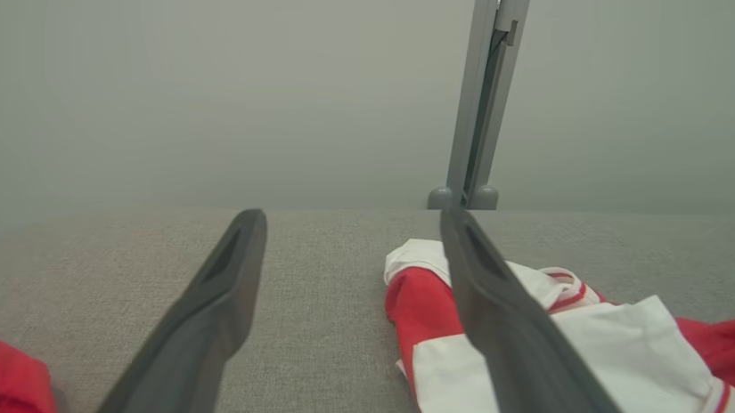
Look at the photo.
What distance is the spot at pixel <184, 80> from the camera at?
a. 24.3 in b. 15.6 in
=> a.
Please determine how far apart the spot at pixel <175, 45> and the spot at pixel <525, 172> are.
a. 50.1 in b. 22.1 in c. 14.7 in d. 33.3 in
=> b.
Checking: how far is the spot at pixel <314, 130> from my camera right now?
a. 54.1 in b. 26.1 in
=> b.
